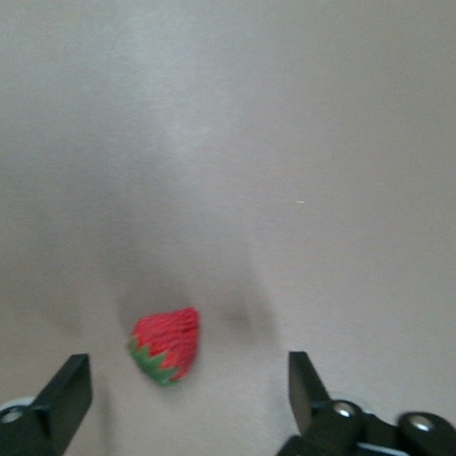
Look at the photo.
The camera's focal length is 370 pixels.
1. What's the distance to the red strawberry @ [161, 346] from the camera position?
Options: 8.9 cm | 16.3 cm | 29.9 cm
16.3 cm
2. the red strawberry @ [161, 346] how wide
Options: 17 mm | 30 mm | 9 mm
30 mm
